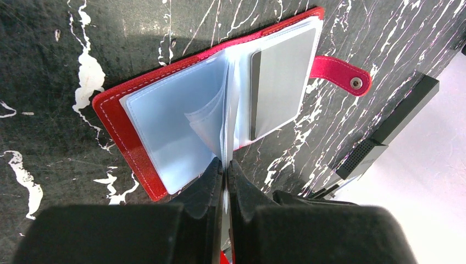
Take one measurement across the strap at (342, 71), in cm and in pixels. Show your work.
True size ≈ 1.9 cm
Endpoints: (337, 85), (346, 62)
Apparent size = √((346 - 337)² + (85 - 62)²) = 25 px
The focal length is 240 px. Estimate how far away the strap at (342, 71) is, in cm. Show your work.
Distance from the camera = focal length · true size / apparent size = 240 · 1.9 / 25 = 18.2 cm
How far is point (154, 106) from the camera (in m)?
0.13
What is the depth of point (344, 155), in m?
0.50
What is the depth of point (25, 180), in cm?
11.8
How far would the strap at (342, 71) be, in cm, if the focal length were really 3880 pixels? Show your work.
Distance from the camera = focal length · true size / apparent size = 3880 · 1.9 / 25 = 294.9 cm
